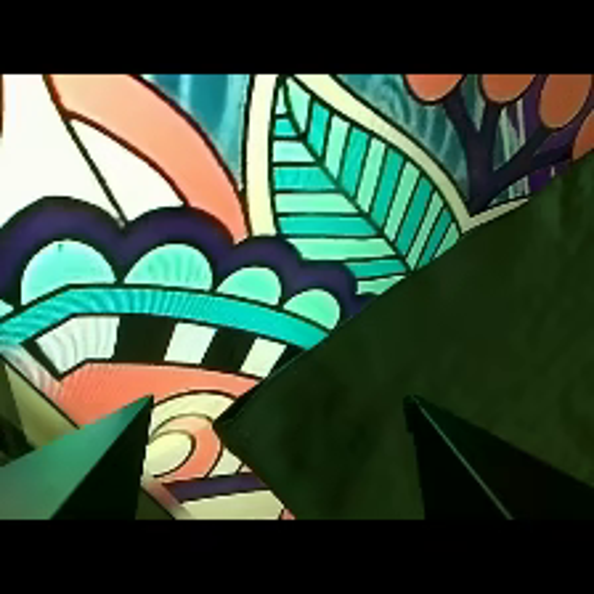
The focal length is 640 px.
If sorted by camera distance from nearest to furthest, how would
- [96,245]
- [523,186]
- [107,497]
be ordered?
[107,497]
[96,245]
[523,186]

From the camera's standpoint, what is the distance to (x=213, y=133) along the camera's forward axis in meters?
0.169

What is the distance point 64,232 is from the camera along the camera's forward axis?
0.533 ft

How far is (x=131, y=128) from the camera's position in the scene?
15.8 centimetres

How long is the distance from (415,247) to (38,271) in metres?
0.129

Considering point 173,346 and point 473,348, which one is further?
point 473,348

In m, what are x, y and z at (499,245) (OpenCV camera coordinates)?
(0.087, -0.024, 0.248)

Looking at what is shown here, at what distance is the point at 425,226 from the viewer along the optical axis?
22.6 cm

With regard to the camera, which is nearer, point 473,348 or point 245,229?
point 245,229

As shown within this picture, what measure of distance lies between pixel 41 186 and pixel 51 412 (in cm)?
7.0

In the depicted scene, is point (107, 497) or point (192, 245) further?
point (192, 245)

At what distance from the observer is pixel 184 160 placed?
0.553 ft

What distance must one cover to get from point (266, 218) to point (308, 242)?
0.019 m

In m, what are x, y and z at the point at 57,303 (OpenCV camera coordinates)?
(-0.059, -0.001, 0.171)

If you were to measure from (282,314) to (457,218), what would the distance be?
0.075 metres

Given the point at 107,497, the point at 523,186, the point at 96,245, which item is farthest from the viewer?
the point at 523,186

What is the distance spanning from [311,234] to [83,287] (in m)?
0.072

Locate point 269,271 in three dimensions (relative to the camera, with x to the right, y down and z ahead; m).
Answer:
(-0.003, -0.011, 0.201)

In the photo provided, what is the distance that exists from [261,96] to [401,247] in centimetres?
8.1

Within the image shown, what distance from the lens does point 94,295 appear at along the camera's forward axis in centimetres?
17.5

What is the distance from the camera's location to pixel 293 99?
176 mm

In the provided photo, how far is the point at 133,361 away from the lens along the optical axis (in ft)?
0.635

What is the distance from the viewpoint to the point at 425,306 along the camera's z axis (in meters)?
0.245
